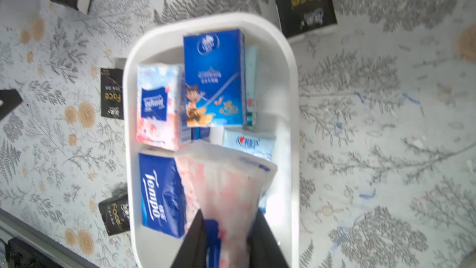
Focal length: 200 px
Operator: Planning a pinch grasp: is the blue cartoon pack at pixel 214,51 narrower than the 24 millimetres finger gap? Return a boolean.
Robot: False
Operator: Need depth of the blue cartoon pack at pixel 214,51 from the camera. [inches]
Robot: 6.3
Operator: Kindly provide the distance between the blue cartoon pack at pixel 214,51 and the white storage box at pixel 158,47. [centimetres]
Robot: 5.9
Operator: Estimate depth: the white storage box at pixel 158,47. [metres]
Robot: 0.183
